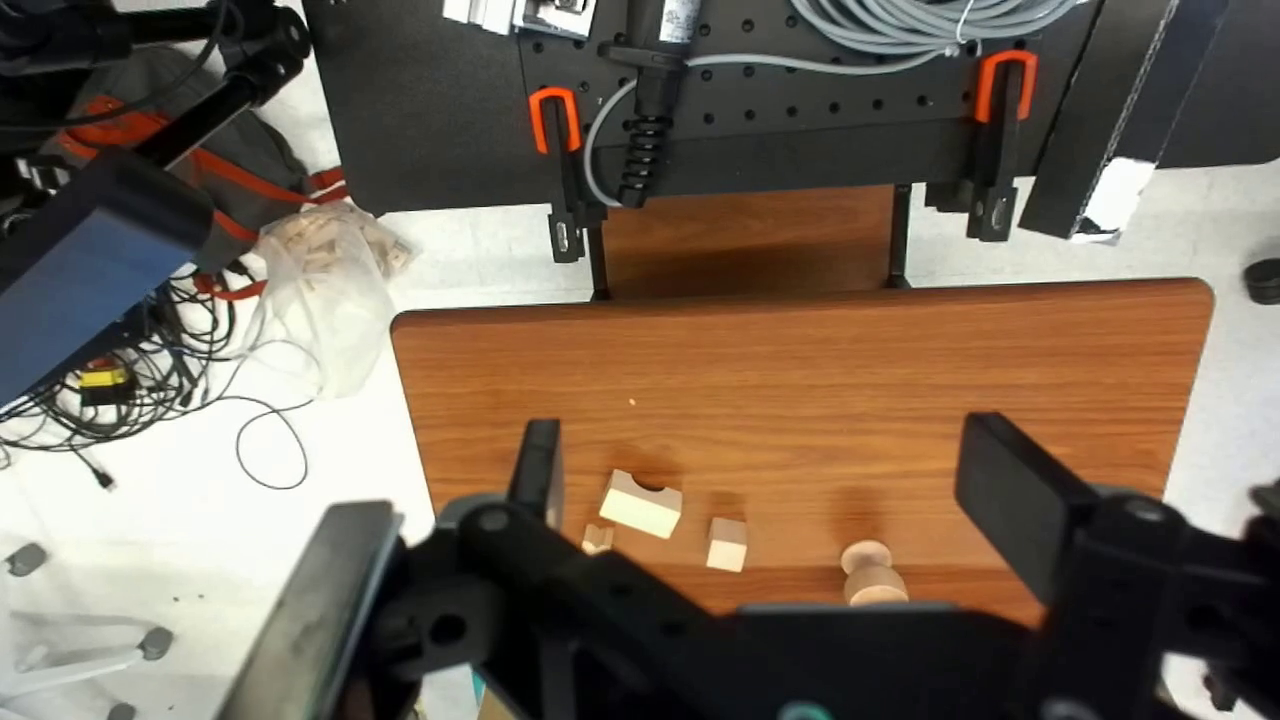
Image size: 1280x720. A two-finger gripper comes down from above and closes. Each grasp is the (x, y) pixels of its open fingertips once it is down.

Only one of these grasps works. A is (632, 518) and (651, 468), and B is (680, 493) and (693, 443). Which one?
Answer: A

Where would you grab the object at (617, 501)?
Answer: [[591, 483], [696, 503]]

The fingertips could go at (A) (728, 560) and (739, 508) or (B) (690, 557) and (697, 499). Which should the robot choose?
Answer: A

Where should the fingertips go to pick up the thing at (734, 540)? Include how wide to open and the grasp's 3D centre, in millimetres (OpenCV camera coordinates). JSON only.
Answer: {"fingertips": [[698, 529], [756, 537]], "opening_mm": 49, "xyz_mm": [73, 145, 622]}

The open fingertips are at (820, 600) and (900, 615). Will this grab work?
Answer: No

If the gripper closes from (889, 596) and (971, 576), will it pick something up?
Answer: No

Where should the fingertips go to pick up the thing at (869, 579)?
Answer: [[824, 596], [906, 539]]

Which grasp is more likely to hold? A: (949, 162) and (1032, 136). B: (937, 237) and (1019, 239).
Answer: A

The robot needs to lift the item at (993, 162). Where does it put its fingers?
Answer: [[956, 155], [1030, 147]]

